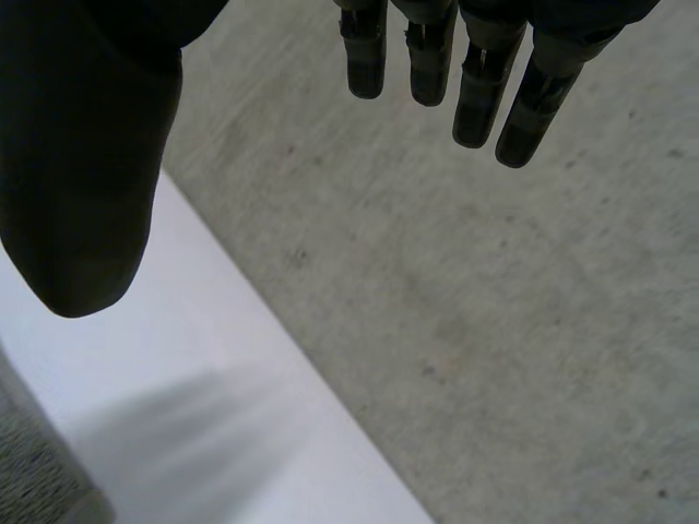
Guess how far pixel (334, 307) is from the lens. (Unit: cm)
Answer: ~52.2cm
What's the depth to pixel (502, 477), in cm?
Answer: ~46.4cm
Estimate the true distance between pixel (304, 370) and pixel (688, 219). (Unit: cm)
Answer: ~43.1cm
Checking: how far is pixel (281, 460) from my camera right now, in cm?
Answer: ~36.9cm
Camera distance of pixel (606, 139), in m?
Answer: ~0.446m
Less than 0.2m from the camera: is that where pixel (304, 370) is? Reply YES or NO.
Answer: NO
